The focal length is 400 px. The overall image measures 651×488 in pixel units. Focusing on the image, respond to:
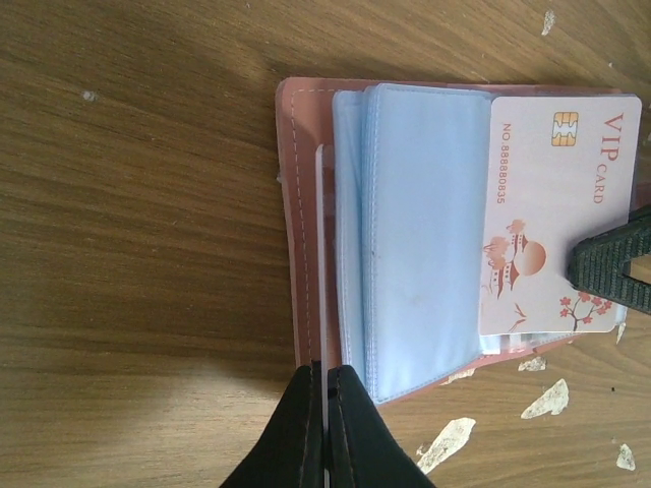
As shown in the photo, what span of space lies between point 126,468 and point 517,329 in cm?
13.4

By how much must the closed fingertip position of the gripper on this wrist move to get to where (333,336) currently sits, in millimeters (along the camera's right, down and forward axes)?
(2, -8, 24)

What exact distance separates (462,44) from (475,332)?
9.9 centimetres

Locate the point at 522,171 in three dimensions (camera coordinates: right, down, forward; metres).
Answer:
(0.067, -0.026, 0.134)

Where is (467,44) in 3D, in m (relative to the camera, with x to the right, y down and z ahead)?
(0.048, -0.068, 0.132)

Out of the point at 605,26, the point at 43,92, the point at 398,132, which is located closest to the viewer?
the point at 43,92

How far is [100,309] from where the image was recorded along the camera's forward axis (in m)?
0.095

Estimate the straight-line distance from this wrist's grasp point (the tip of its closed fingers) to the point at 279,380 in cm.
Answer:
2.9

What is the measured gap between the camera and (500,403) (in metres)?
0.170

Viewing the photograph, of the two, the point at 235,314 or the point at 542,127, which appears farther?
the point at 542,127

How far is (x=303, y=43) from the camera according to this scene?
0.352 ft

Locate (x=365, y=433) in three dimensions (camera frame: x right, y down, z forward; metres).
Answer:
(0.007, 0.029, 0.062)

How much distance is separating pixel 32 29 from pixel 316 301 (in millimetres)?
91

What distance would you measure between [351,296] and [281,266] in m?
0.022

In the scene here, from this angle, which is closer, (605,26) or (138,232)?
(138,232)

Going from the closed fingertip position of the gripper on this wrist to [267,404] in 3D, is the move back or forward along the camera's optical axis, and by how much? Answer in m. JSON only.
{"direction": "forward", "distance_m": 0.024}

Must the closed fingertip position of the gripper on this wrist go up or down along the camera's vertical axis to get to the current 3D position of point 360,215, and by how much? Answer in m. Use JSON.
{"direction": "up", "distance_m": 0.043}

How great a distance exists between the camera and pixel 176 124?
0.316ft

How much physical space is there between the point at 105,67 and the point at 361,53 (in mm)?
68

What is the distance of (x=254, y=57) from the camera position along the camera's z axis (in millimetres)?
102

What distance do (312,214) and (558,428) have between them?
0.174 m

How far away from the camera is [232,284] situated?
0.109 m

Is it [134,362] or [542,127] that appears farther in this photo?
[542,127]

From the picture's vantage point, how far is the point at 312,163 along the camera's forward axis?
0.109 meters

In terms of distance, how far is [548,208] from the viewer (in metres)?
0.138

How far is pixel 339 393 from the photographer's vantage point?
3.06 inches

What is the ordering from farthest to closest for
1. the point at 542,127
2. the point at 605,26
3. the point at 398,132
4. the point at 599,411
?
1. the point at 599,411
2. the point at 605,26
3. the point at 542,127
4. the point at 398,132
